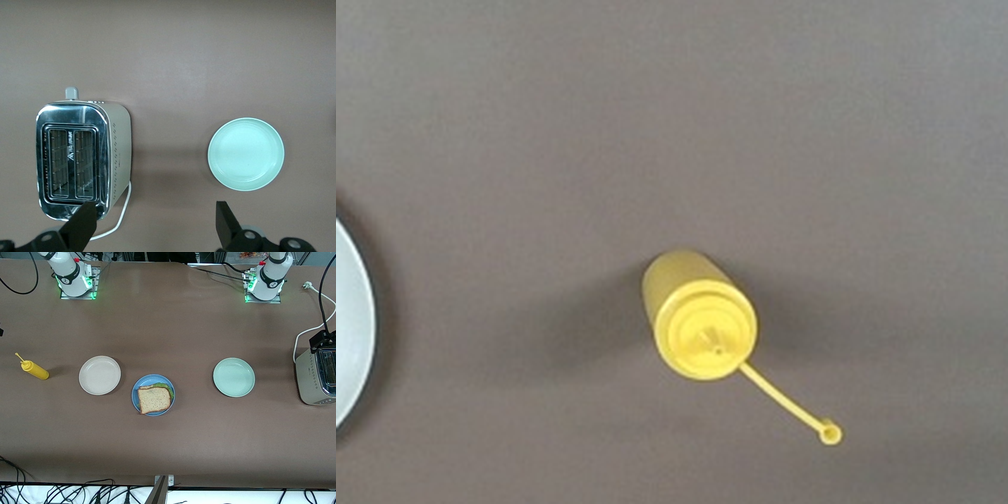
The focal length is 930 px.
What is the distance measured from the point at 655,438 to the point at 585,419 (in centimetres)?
4.6

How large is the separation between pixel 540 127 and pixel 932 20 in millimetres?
234

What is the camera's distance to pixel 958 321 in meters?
0.585

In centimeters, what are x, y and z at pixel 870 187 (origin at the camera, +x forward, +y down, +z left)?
(57.0, -3.7, -11.7)

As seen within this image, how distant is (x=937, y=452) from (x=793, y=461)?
91mm

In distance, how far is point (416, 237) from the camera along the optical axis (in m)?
0.552

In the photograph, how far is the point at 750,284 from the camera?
57.2 centimetres

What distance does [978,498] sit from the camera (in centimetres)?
60.1

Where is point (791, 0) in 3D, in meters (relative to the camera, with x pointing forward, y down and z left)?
(0.552, -0.143, -0.067)

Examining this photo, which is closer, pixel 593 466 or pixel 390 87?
pixel 390 87

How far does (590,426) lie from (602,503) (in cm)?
5.2

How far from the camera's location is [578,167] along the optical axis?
55.5cm

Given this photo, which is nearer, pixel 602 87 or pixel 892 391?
pixel 602 87

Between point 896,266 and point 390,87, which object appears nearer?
point 390,87

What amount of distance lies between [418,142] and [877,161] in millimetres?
272

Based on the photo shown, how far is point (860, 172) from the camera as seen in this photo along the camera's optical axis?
0.568 metres

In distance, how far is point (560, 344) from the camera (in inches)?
22.34

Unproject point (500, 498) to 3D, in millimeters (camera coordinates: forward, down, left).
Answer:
(578, 158, 111)

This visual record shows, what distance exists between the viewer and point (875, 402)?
0.588m

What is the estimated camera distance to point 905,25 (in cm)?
55.9

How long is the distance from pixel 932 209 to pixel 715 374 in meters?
0.212
